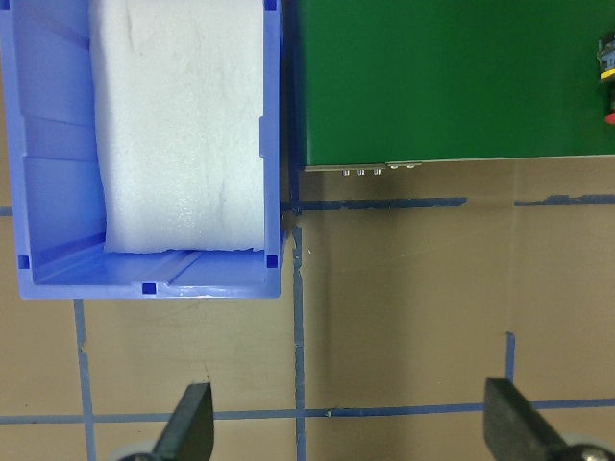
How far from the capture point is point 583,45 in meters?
0.394

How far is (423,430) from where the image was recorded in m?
0.516

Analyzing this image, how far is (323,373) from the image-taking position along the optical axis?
50.3 centimetres

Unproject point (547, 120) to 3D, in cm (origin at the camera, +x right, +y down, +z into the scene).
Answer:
(21.3, -10.1, 40.0)

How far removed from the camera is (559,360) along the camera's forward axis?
508 millimetres

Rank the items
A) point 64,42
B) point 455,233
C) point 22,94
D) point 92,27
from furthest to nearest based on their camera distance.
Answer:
point 455,233, point 92,27, point 64,42, point 22,94

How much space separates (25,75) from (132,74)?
10.5 centimetres

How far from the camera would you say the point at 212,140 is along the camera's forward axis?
1.424 feet

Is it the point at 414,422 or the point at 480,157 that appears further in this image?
the point at 414,422

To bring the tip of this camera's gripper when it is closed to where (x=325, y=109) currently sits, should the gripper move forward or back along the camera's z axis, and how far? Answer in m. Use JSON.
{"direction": "forward", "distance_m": 0.233}

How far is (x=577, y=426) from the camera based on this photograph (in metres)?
0.520

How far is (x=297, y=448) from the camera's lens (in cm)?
51.4

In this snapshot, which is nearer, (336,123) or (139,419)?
(336,123)

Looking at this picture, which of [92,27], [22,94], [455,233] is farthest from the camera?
[455,233]

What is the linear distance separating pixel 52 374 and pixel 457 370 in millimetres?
456

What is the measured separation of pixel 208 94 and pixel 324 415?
0.370 m

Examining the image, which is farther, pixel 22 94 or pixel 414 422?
pixel 414 422

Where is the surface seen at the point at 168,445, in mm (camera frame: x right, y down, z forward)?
(-35, 53, 111)

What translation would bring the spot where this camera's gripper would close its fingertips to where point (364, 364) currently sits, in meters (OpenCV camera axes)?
(0.049, 0.092, 0.342)

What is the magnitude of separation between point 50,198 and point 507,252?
0.450 m

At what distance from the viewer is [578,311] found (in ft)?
1.643

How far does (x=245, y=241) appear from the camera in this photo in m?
0.449

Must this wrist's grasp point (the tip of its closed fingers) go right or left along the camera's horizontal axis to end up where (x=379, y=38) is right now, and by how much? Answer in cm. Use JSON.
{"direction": "right", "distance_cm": 4.7}

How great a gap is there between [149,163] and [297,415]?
31.9cm

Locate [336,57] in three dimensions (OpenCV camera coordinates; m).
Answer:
(0.023, -0.152, 0.387)

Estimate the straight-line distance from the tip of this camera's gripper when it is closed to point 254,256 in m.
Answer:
0.285

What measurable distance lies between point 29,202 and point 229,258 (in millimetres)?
171
